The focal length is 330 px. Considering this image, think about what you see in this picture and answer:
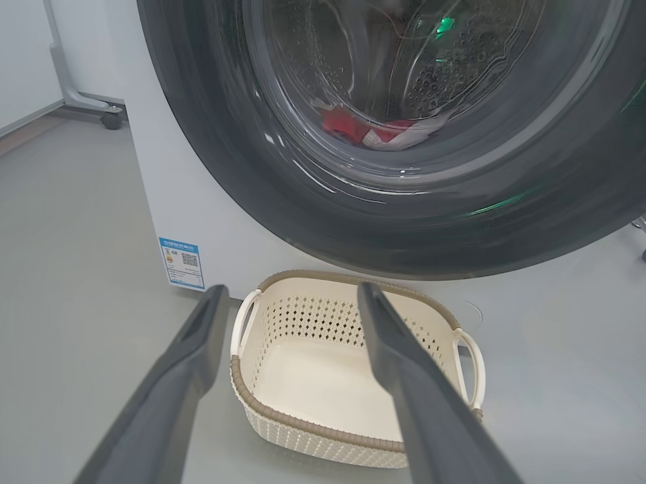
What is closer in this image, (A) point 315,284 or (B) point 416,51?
(B) point 416,51

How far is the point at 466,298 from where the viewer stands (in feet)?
1.625

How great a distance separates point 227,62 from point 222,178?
0.389ft

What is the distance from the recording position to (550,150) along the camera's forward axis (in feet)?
1.027

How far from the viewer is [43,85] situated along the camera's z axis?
2.656 feet

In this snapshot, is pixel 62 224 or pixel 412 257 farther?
pixel 62 224

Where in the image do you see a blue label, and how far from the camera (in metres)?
(182, 262), 0.513 metres

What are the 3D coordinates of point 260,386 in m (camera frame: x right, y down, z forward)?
(-0.084, 0.200, 0.441)

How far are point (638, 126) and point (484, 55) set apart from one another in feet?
0.455

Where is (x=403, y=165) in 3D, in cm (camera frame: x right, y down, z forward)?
(8.8, -8.4, 37.4)

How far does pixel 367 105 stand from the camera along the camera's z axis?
376 millimetres

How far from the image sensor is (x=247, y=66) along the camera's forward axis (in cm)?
33.4

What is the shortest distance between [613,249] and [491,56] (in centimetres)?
84.7

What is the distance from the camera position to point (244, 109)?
0.342 m

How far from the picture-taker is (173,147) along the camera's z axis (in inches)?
15.67

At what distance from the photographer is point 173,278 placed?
1.756ft

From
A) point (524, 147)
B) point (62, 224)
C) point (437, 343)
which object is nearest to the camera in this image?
point (524, 147)

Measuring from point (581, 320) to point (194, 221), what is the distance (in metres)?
0.757
